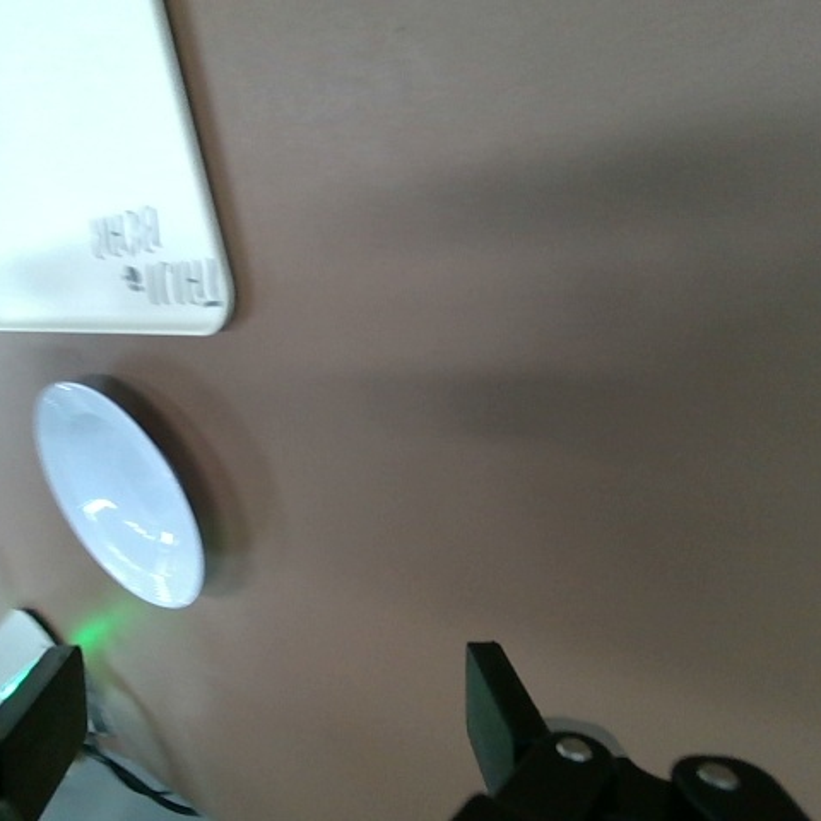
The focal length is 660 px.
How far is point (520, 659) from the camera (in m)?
0.391
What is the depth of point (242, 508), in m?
0.516
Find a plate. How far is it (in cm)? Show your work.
Pixel: (120, 496)
Endpoints: (49, 386), (189, 603)
Size in the image = √((189 - 49)² + (603 - 386)²) = 258 px
Actual size ≈ 21.8 cm
Distance = focal length × actual size / size in the image = 660 × 21.8 / 258 = 55.8 cm
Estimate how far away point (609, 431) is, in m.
0.298
